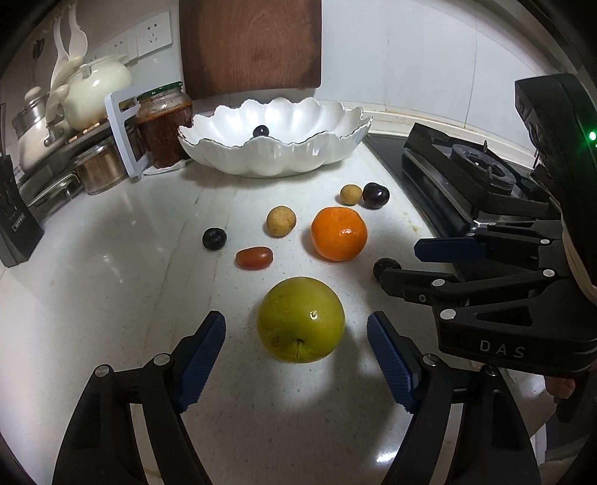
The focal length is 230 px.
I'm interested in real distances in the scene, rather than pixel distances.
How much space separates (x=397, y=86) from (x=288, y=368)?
0.551 m

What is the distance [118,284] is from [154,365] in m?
0.161

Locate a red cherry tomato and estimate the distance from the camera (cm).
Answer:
(254, 257), 17.4 cm

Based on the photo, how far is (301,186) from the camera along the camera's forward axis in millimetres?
266

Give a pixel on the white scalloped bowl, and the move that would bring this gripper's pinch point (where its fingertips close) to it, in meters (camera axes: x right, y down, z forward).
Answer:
(299, 164), offset (0.004, -0.133, 0.111)

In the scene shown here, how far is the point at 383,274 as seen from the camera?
14.1 centimetres

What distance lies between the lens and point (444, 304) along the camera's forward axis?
89mm

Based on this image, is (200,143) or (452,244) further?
(200,143)

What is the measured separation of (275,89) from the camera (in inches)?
14.92

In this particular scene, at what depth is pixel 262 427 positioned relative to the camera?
10.2 cm

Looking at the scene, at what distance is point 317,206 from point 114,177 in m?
0.385

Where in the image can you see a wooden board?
[250,45]

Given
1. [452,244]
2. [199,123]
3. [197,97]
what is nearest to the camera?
[452,244]

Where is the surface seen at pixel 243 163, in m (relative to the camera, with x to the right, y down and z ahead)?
(-0.056, -0.097, 0.231)

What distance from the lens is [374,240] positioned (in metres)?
0.200

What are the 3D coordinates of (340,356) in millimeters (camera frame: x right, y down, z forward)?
(28, 64, 132)

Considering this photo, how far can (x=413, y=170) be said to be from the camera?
0.295 m

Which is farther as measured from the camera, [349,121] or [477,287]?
[349,121]

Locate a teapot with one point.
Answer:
(97, 91)

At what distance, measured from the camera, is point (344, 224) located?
0.552 ft

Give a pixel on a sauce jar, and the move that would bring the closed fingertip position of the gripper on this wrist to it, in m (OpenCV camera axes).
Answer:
(164,123), offset (-0.205, -0.237, 0.143)

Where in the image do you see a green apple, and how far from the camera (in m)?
(300, 324), 0.105 m

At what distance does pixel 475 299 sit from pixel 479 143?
0.647m
